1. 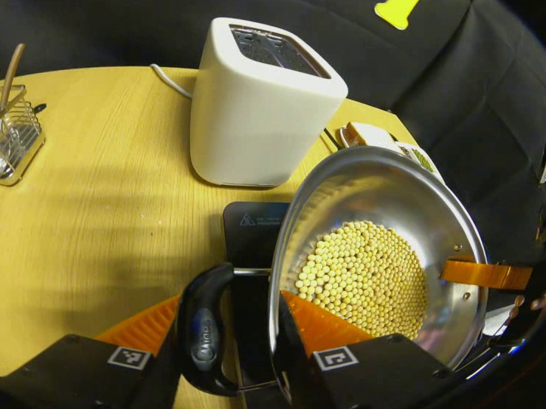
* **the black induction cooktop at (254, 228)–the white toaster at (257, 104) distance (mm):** 123
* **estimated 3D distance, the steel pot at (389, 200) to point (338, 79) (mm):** 158
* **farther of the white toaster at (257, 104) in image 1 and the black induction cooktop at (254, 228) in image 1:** black induction cooktop
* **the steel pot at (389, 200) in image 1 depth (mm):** 254
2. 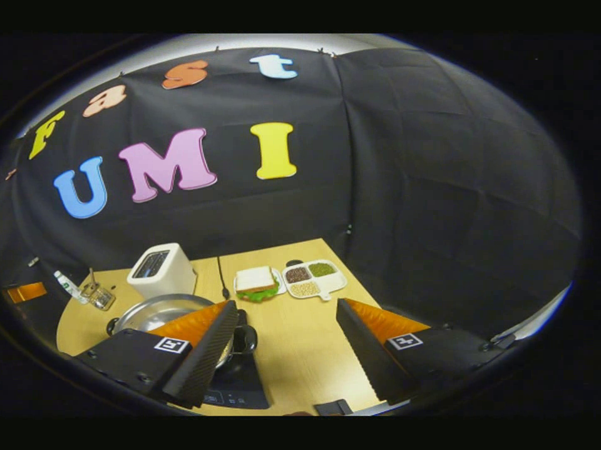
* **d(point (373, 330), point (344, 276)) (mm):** 383
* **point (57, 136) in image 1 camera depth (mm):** 220
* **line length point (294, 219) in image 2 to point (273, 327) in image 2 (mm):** 596
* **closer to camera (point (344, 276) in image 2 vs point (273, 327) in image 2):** point (273, 327) in image 2
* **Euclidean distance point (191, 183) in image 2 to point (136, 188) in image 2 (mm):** 281
